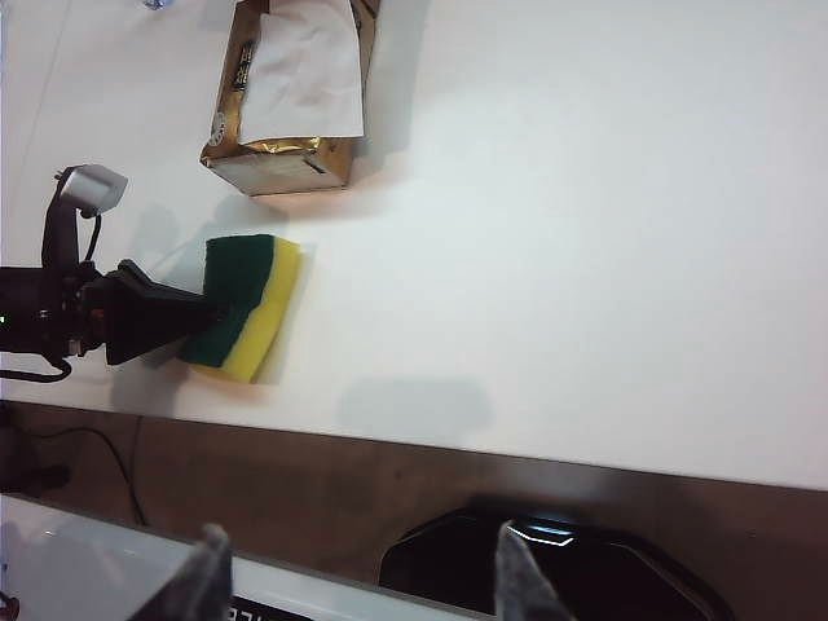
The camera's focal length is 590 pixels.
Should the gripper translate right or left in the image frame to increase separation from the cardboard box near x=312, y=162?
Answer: Right.
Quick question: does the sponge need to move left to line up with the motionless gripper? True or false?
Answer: False.
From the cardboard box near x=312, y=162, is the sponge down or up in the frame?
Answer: Down.
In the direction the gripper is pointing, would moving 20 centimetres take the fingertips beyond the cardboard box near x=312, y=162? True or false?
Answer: False.
